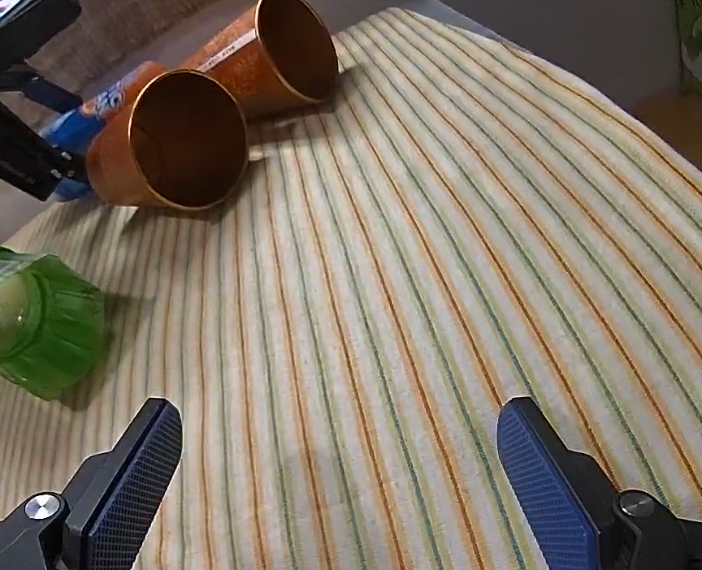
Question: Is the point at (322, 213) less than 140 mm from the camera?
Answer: no

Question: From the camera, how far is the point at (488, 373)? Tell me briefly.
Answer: Approximately 130 mm.

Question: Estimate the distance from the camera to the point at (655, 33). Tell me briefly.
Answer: Roughly 450 mm from the viewpoint.

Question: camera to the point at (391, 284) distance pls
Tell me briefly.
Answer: That's 165 mm.

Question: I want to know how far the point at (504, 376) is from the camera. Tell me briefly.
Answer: I'd estimate 128 mm.

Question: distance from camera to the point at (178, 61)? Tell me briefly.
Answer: Roughly 364 mm from the viewpoint.

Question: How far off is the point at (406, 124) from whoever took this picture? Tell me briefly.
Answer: 222 mm or so.

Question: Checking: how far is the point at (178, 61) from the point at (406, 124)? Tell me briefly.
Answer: Estimated: 244 mm.

